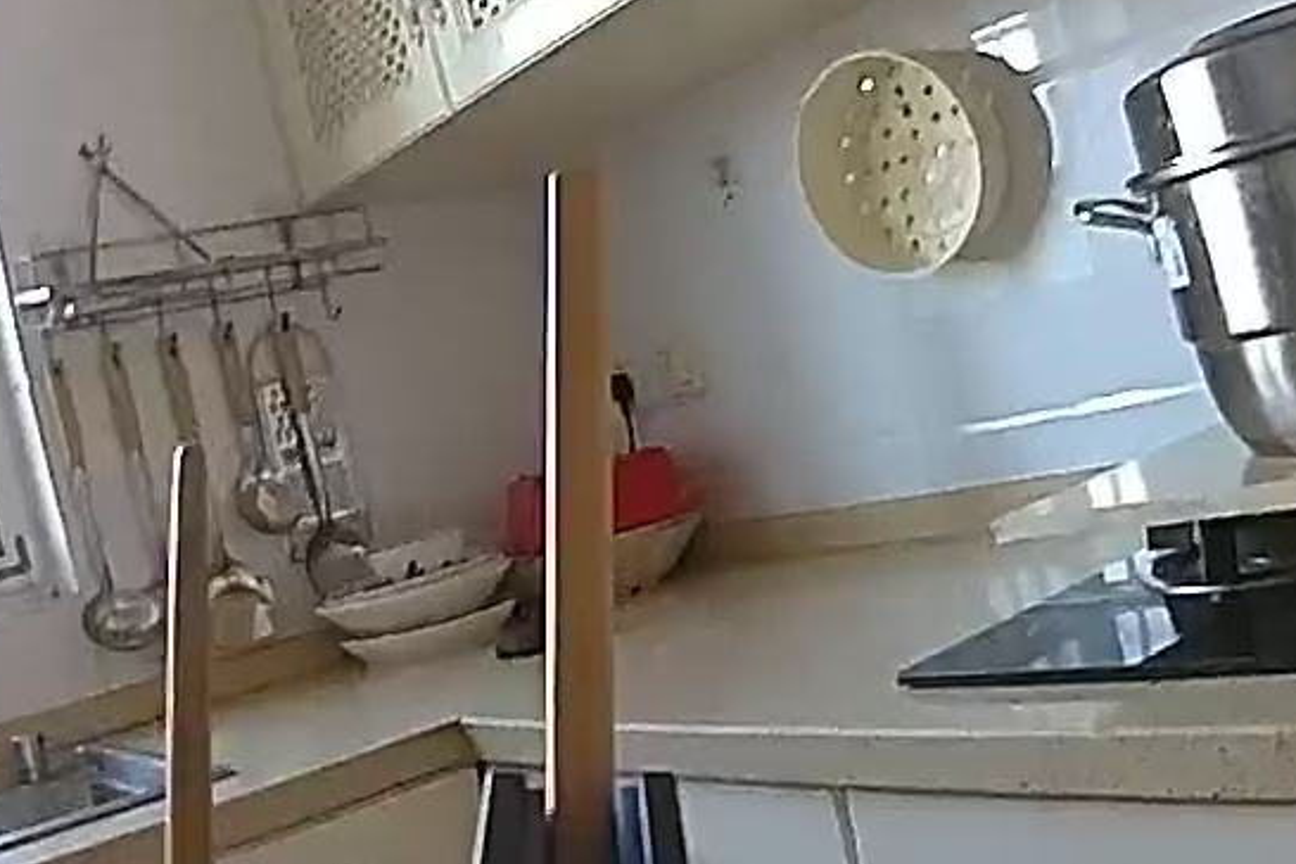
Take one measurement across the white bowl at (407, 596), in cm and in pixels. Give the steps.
Real size ≈ 21.2 cm
Edges: (319, 606), (507, 567)
Size in the image = √((507 - 319)² + (606 - 567)²) = 192 px
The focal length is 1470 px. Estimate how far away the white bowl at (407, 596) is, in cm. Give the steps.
Distance = focal length · real size / size in the image = 1470 · 21.2 / 192 = 162.3 cm
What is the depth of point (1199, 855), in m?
0.636
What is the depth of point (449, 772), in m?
1.146
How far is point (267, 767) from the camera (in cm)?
112.3
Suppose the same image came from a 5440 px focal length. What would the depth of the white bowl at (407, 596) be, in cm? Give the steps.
Distance = focal length · real size / size in the image = 5440 · 21.2 / 192 = 600.7 cm
